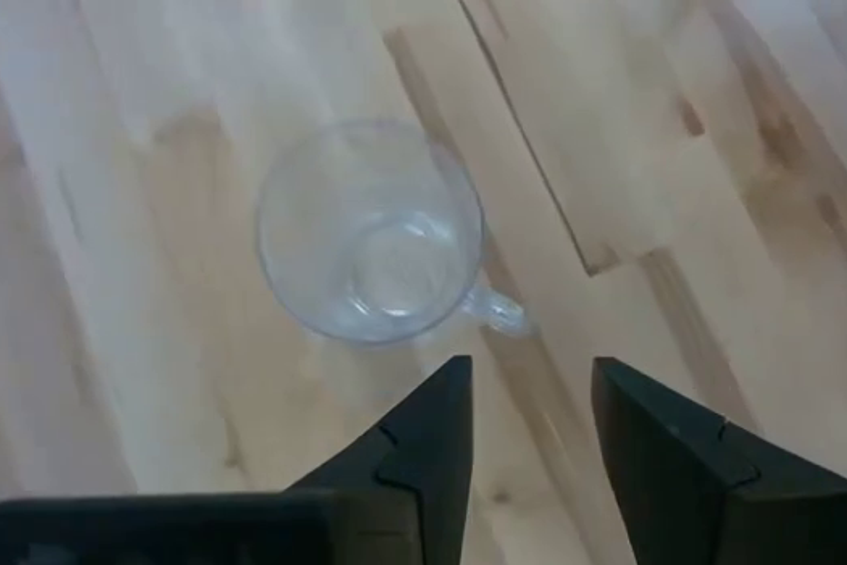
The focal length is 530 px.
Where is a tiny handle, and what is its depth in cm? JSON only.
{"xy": [489, 305], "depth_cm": 24.8}
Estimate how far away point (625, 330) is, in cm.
24.9
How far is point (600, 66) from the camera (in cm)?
27.0
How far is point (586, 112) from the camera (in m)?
0.266
